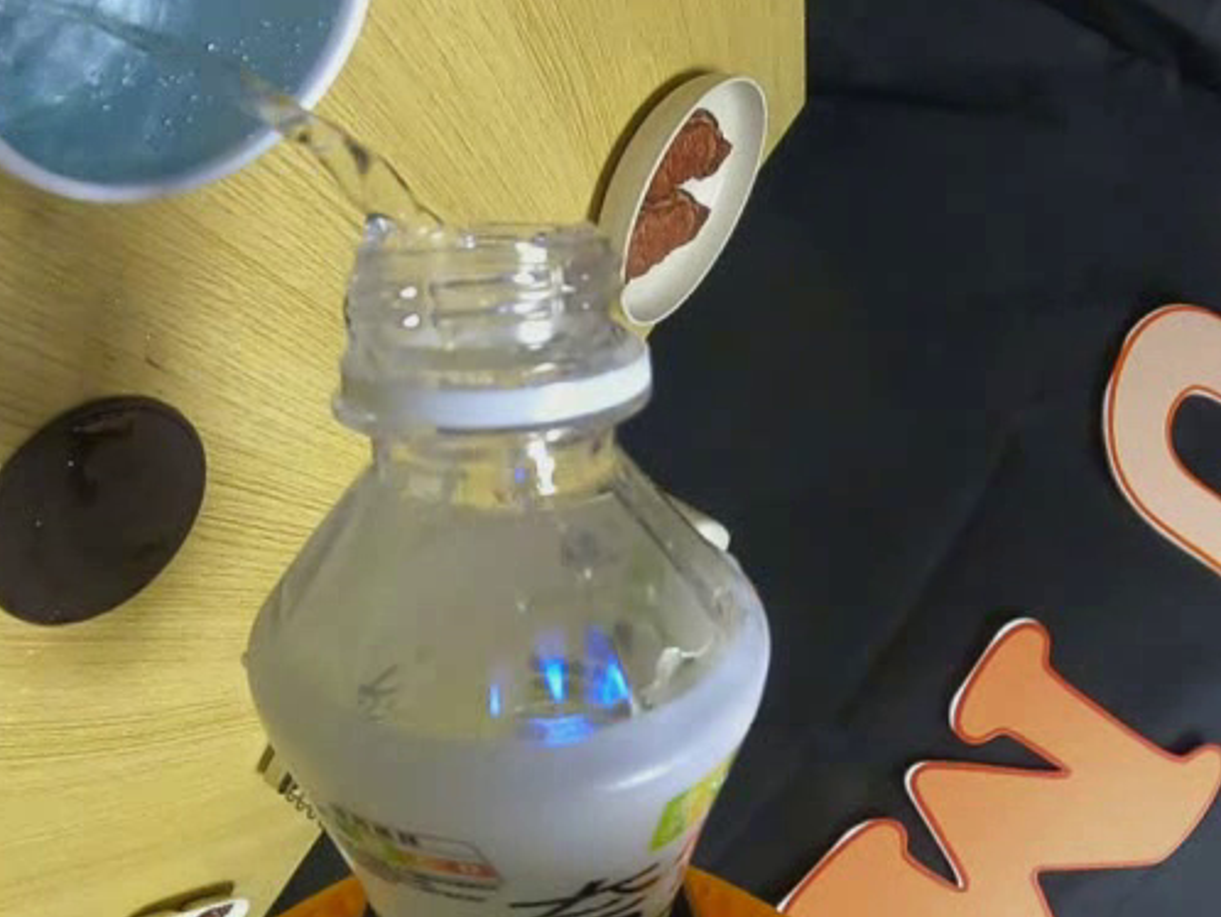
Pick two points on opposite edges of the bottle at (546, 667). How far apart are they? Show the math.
True span ~ 5.4 cm
Opposite edges: (274, 592), (749, 724)
Span in pixels = sqrt((749 - 274)**2 + (724 - 592)**2) = 493 px
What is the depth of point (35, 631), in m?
0.306
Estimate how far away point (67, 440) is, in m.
0.260
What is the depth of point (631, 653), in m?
0.078
